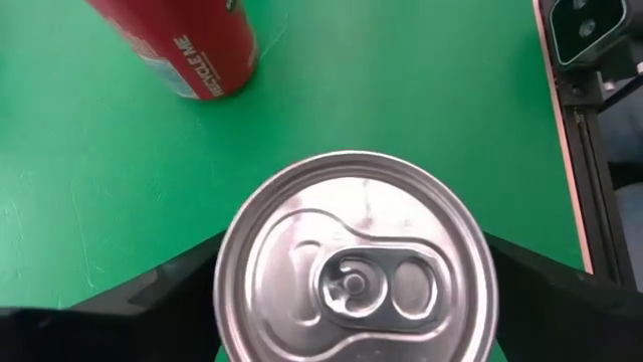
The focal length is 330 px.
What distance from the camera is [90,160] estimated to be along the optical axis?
0.199 m

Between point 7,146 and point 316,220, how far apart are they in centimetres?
24.4

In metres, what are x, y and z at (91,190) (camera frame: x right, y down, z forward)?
(-0.140, 0.004, 0.195)

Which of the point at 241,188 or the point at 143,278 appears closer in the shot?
the point at 143,278

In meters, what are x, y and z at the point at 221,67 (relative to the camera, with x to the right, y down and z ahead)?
(-0.057, -0.064, 0.178)

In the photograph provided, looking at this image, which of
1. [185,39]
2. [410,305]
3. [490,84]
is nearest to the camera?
[410,305]

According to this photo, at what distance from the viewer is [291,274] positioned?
0.062 metres

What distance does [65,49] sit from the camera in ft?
0.720

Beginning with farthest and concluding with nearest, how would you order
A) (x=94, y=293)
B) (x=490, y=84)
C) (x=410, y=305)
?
(x=490, y=84)
(x=94, y=293)
(x=410, y=305)

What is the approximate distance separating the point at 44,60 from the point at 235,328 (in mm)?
258

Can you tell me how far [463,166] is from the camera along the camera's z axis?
0.628ft

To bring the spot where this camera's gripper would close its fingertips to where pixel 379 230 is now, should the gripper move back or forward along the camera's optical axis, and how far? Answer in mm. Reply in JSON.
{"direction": "back", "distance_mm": 47}

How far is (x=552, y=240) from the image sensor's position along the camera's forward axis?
0.180 metres

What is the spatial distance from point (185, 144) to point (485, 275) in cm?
18.6

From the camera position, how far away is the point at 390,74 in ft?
0.679

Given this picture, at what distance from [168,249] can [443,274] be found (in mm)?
167

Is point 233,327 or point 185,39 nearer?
point 233,327

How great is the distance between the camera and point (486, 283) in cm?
6.1

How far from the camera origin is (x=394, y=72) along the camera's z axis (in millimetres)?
207

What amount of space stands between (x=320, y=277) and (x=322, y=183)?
1.8 cm

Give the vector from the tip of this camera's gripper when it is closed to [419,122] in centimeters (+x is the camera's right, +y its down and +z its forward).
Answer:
(4.8, -5.7, 8.9)

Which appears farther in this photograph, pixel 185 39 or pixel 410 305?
pixel 185 39

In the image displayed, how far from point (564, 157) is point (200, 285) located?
0.209m

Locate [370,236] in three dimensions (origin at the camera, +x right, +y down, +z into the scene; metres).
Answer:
(0.009, 0.010, 0.062)

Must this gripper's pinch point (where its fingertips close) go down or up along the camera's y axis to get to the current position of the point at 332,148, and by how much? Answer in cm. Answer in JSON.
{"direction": "up", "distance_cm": 4.0}

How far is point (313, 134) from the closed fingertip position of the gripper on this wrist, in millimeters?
103

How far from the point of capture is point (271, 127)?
20.1 centimetres
